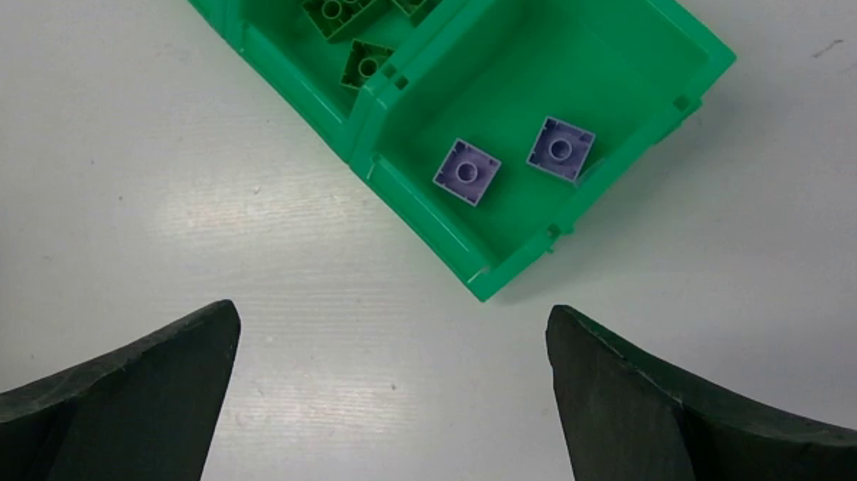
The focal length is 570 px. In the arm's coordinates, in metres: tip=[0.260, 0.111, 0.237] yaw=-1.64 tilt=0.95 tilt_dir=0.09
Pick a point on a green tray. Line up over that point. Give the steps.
Green tray: at (543, 27)
Going straight down, the gripper lands at: (471, 295)
Offset right in the picture ≈ 0.044 m
Offset up in the picture ≈ 0.167 m
Picture right, in the arm's axes = (cos(yaw), sin(yaw)) = (cos(-1.64), sin(-1.64)) = (-0.069, -0.998)
Picture up, in the arm's axes = (-sin(yaw), cos(yaw)) = (0.998, -0.069)
Move = offset right × picture right + offset up × picture up = 0.044 × (-0.069, -0.998) + 0.167 × (0.998, -0.069) = (0.164, -0.055) m
Goal = tip + move = (0.260, 0.111) + (0.164, -0.055) = (0.424, 0.056) m
Distance to move = √(0.164² + (-0.055)²) = 0.173 m
Already lined up (within 0.02 m)? 0.173 ≥ 0.02, so no
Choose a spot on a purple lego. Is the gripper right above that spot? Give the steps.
Purple lego: at (466, 172)
Going straight down, the gripper lands at: (471, 295)
Offset right in the picture ≈ -0.004 m
Offset up in the picture ≈ 0.076 m
Picture right, in the arm's axes = (cos(yaw), sin(yaw)) = (cos(-1.64), sin(-1.64)) = (-0.069, -0.998)
Picture up, in the arm's axes = (-sin(yaw), cos(yaw)) = (0.998, -0.069)
Move = offset right × picture right + offset up × picture up = -0.004 × (-0.069, -0.998) + 0.076 × (0.998, -0.069) = (0.076, -0.001) m
Goal = tip + move = (0.260, 0.111) + (0.076, -0.001) = (0.336, 0.110) m
Distance to move = √(0.076² + (-0.001)²) = 0.076 m
Lined up (within 0.02 m)? 0.076 ≥ 0.02, so no
